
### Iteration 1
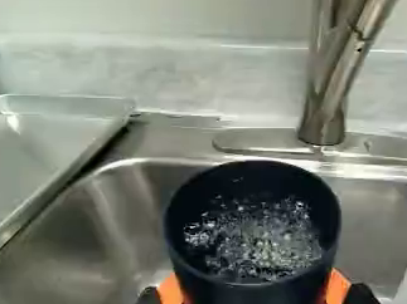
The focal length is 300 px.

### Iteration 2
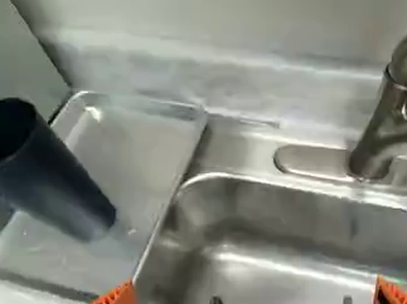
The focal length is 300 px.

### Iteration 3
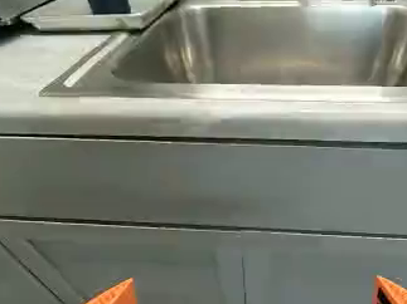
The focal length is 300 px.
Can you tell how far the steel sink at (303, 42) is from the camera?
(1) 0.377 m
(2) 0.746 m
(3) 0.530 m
(2)
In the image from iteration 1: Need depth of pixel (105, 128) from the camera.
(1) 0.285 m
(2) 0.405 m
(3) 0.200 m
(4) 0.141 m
(2)
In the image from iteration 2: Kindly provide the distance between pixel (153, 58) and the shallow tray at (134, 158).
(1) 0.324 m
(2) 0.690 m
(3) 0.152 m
(3)
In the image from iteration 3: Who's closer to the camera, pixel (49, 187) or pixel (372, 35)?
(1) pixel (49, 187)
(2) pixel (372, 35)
(1)
